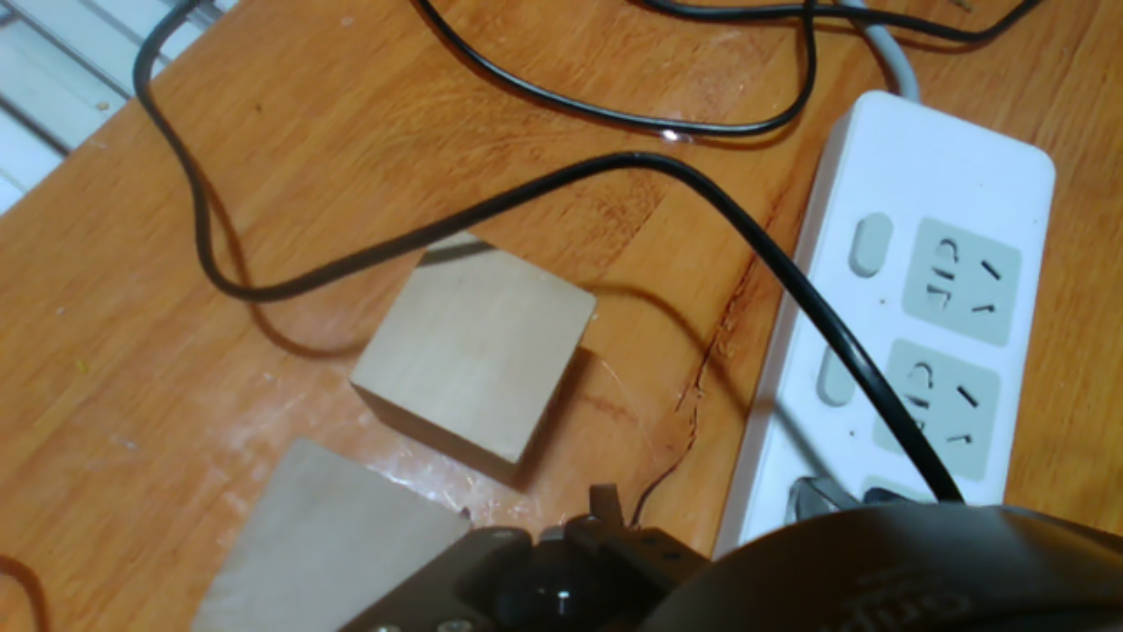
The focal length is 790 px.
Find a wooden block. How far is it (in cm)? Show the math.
Pixel: (474, 344)
Opposite edges: (392, 310), (554, 391)
Span in pixels = sqrt((554 - 392)^2 + (391 - 310)^2) = 181 px
True span: about 4.7 cm
Distance from the camera = focal length * true span / span in pixels = 790 * 4.7 / 181 = 20.5 cm
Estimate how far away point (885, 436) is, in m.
0.231
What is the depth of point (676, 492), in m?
0.249
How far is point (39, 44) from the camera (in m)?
0.279
